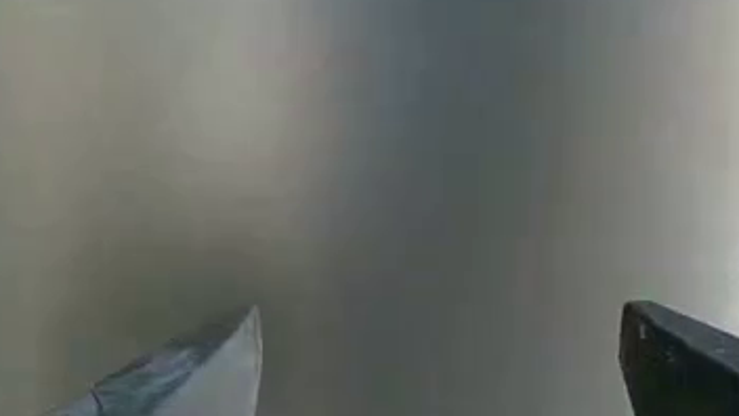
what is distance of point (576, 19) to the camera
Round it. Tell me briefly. Maybe 23 centimeters.
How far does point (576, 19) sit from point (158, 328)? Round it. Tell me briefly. About 16 centimeters, straight-line.
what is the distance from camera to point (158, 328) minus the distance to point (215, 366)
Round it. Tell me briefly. Point (158, 328) sits 10 centimeters further back.
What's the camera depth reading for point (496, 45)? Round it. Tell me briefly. I'd say 22 centimeters.
